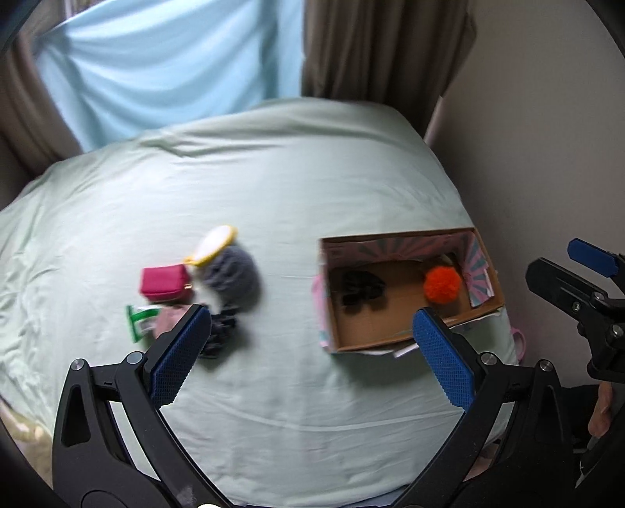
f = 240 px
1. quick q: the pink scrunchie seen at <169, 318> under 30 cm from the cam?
No.
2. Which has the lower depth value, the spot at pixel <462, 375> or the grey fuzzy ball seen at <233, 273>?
spot at pixel <462, 375>
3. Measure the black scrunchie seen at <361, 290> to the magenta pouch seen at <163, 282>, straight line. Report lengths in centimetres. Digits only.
38.3
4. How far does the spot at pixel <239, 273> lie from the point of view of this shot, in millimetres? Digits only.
401
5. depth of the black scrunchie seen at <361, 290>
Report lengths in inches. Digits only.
16.5
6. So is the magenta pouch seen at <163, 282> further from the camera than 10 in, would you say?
Yes.
